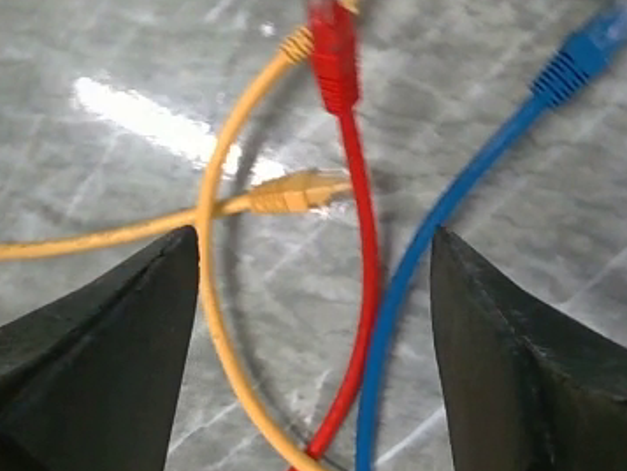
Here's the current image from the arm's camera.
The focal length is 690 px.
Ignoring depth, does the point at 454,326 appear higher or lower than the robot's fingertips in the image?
The point at 454,326 is lower in the image.
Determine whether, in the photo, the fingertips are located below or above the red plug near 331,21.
The fingertips appear below the red plug near 331,21 in the photo.
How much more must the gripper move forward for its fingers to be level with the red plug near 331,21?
Moving straight along its axis, the tool tip reaches the level of the red plug near 331,21 after 6.2 cm.
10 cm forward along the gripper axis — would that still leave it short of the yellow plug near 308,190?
No
